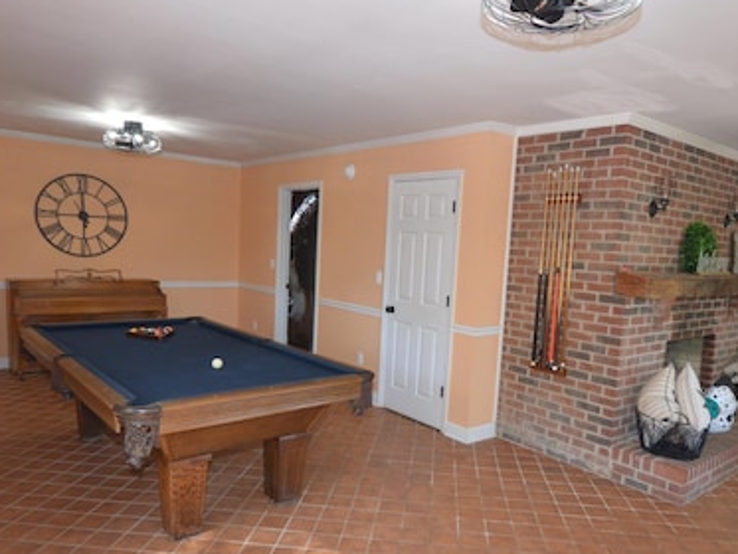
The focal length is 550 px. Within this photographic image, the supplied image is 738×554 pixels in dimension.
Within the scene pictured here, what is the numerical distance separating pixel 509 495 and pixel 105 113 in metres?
4.14

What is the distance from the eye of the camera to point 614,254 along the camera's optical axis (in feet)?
11.8

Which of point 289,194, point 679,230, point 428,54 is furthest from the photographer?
point 289,194

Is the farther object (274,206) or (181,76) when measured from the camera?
(274,206)

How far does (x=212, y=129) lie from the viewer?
5026 mm

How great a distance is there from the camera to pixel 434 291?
4456mm

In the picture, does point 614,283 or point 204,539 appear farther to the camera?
point 614,283

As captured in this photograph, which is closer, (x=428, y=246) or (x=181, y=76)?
(x=181, y=76)

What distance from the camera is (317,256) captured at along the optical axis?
5.70 meters

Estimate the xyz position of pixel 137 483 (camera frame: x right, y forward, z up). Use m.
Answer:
(-1.35, 3.35, -1.23)

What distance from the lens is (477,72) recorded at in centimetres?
286

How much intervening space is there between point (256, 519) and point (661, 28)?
9.79 feet

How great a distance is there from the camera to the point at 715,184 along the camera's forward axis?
13.9 ft

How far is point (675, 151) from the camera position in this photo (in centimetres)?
384

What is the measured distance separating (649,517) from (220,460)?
106 inches

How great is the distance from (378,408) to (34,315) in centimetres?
333

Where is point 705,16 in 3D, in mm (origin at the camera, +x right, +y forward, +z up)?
(1253, 1988, 964)

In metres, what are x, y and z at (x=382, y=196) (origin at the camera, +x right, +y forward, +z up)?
(0.14, 4.96, 0.70)

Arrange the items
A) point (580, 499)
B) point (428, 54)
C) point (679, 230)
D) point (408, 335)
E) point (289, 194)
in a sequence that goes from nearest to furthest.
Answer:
point (428, 54)
point (580, 499)
point (679, 230)
point (408, 335)
point (289, 194)

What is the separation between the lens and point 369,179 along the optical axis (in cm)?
510

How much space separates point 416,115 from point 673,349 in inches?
109

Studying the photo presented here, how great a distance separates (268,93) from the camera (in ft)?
11.9

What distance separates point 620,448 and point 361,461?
1.74 m
